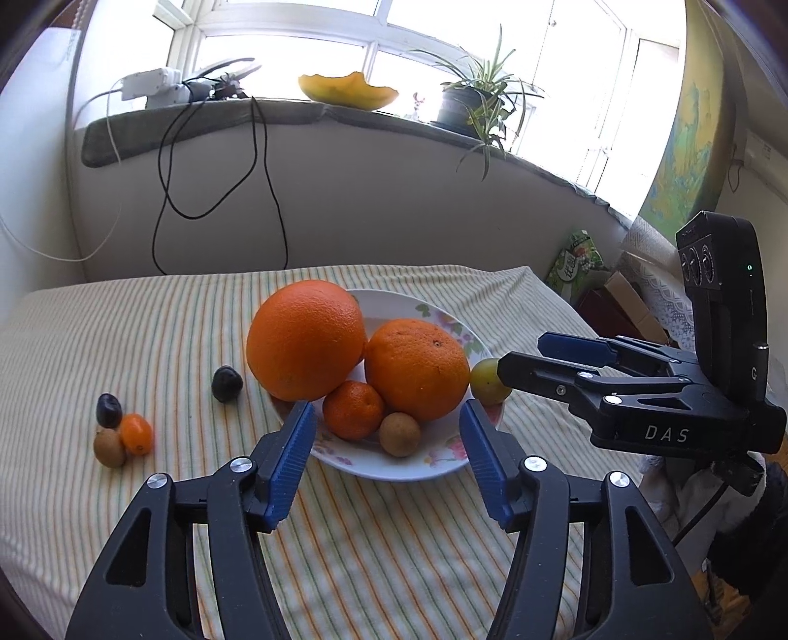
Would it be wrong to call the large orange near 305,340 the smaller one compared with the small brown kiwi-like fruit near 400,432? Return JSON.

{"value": "yes"}

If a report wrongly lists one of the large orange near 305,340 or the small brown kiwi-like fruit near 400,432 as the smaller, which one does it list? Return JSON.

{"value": "the large orange"}

